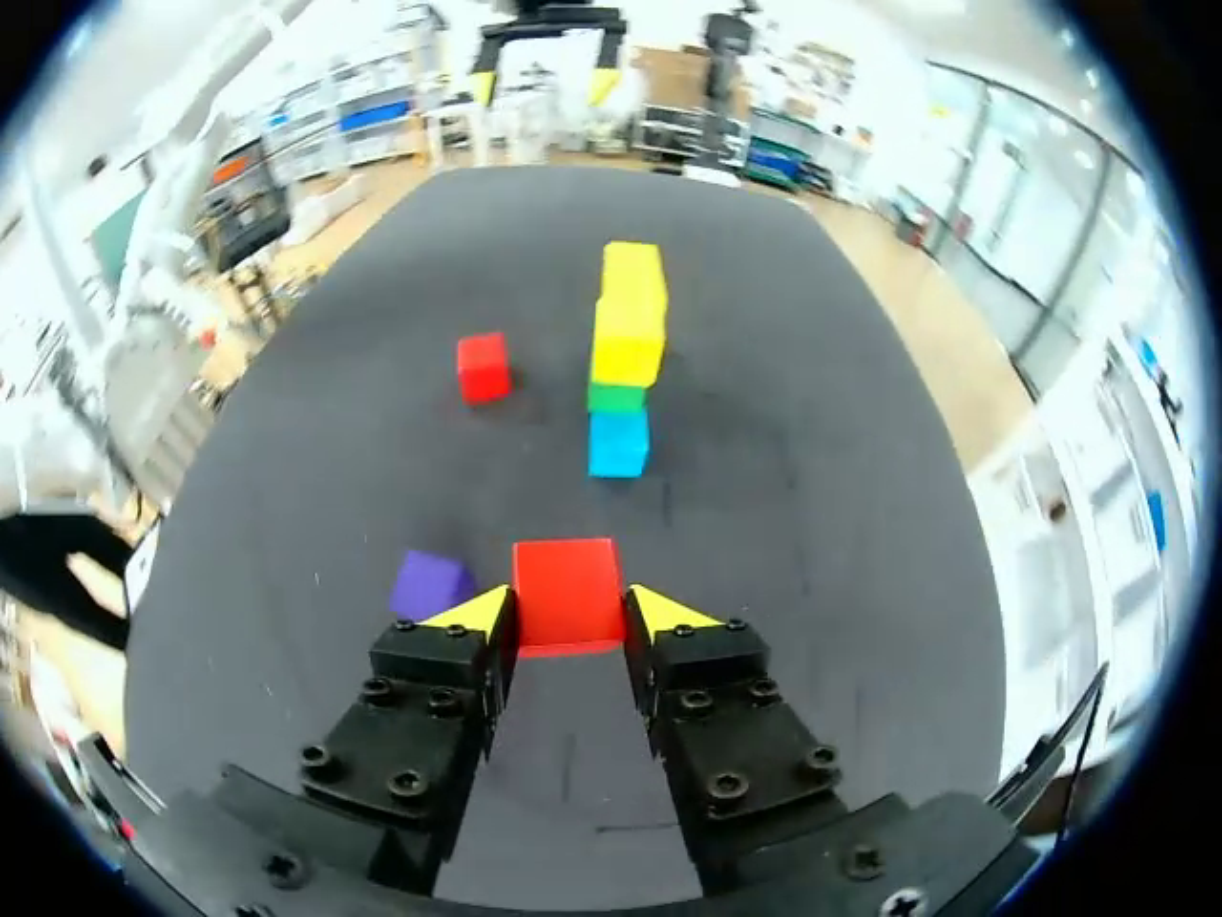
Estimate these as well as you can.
**Which statement about distance from the camera is true: the red cube seen at column 485, row 381 is nearer or the purple cube seen at column 434, row 583 is nearer?**
the purple cube is nearer

**Would a stick that only spans the distance from the camera to the red cube seen at column 485, row 381 be long enough to touch the purple cube seen at column 434, row 583 from the camera?**
yes

**Scanning the photo from top to bottom, do you reach the red cube seen at column 485, row 381 after the purple cube seen at column 434, row 583?**
no

